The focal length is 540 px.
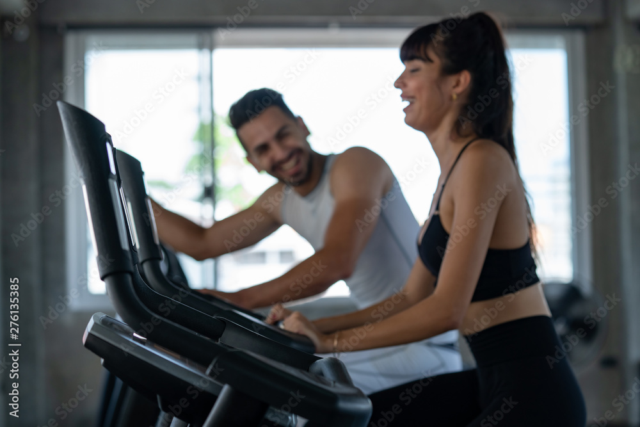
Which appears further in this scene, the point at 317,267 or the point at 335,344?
the point at 317,267

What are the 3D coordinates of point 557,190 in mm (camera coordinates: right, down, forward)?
(1610, -156, 3688)

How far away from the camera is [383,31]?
3609mm

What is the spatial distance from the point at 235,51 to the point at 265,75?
0.82 ft

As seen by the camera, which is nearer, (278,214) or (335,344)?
(335,344)

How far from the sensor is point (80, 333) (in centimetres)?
342

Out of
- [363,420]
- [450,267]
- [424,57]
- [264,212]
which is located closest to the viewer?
[363,420]

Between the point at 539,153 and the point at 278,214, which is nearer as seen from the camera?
the point at 278,214

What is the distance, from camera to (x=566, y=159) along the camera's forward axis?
12.1 feet

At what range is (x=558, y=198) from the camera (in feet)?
12.1

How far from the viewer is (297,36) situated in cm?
361

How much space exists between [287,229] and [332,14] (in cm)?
142

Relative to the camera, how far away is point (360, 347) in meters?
1.00

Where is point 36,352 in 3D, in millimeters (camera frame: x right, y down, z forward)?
(-1754, 860, 3365)

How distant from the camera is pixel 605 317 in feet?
9.80

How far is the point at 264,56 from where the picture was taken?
3621 mm

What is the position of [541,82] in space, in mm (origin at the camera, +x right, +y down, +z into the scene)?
(1501, -891, 3688)

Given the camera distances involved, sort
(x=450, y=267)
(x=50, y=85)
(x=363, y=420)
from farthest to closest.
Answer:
(x=50, y=85) → (x=450, y=267) → (x=363, y=420)

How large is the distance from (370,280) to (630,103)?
2796 millimetres

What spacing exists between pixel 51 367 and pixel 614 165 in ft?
12.6

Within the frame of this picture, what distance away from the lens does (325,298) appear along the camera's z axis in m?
3.50

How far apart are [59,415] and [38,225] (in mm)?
1192

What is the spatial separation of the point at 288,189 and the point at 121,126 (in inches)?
83.6
